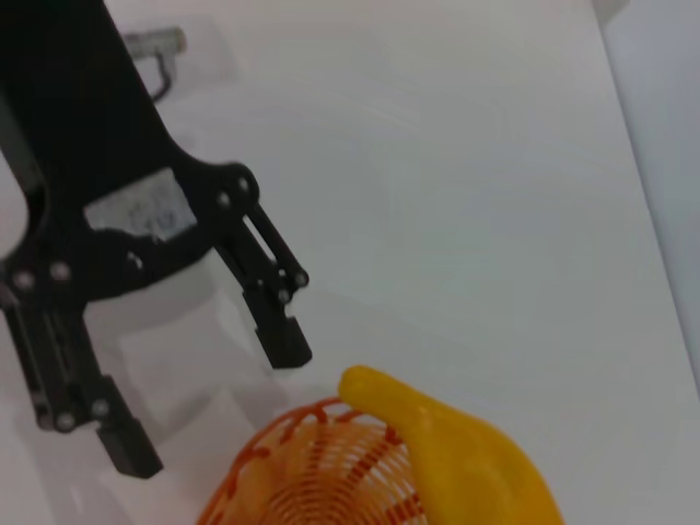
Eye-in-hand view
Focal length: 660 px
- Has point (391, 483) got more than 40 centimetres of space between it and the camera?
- no
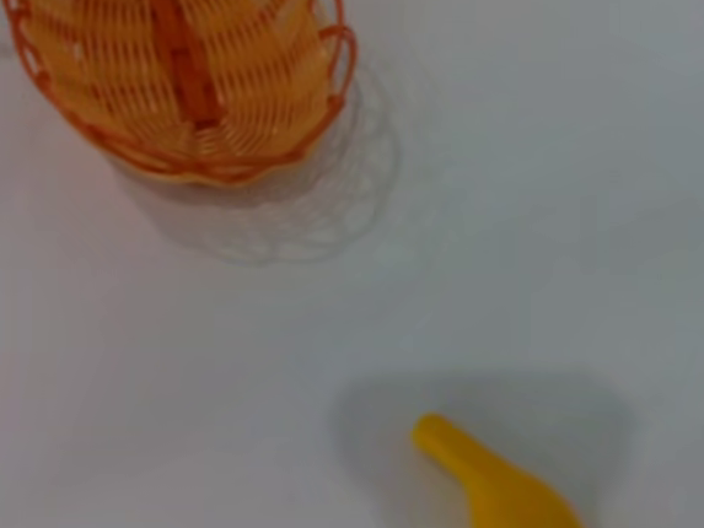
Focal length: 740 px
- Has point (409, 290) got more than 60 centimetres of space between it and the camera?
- no
